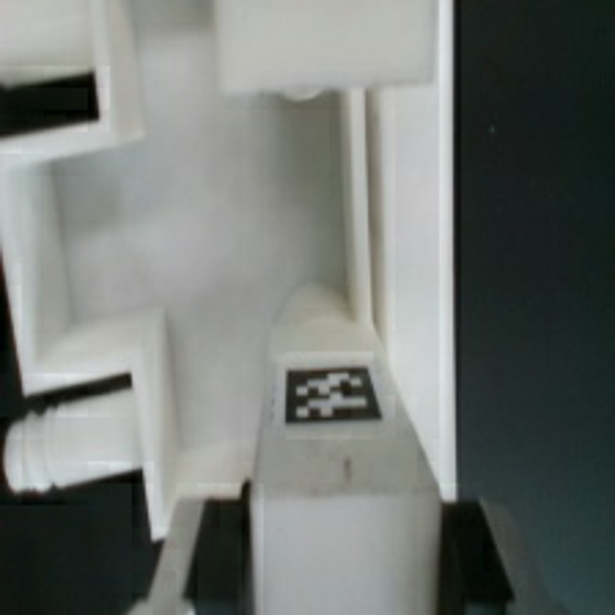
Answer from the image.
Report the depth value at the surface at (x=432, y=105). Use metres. The surface at (x=432, y=105) sits about 0.117 metres away.
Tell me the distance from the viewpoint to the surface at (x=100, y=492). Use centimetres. That's 16.0 centimetres.
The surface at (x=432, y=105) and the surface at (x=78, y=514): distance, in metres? Roughly 0.146 metres.
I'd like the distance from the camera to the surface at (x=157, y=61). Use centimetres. 13.8 centimetres.
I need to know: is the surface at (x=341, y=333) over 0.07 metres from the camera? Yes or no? Yes.
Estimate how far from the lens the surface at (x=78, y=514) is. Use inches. About 6.3 inches.
